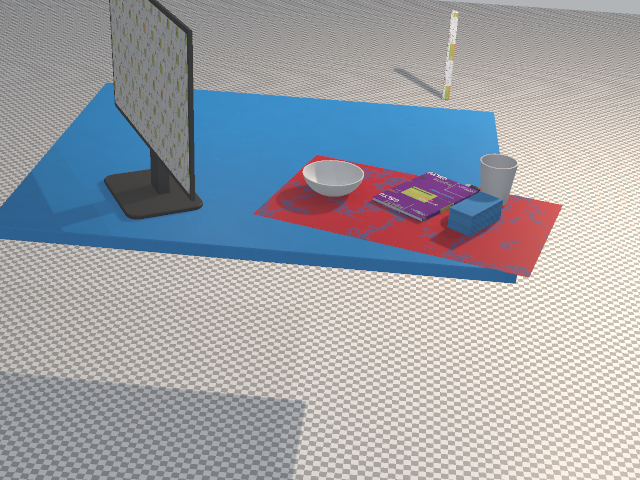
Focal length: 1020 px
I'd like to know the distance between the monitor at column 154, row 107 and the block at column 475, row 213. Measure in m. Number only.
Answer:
0.7
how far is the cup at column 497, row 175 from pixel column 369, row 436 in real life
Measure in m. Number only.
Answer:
0.8
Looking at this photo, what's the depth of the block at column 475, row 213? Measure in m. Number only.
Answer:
2.1
